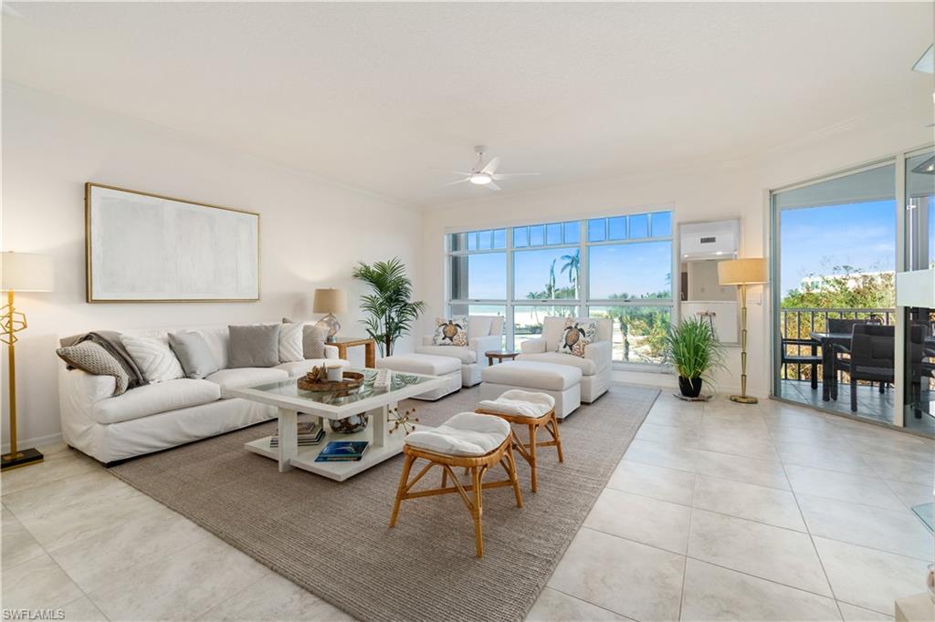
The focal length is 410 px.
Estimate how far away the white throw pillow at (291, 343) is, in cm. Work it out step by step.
Edges: (290, 323), (291, 362)
Actual size ≈ 40.7 cm
Size in the image = sqrt((291 - 290)^2 + (362 - 323)^2) = 39 px
Depth = focal length * actual size / size in the image = 410 * 40.7 / 39 = 427.9 cm
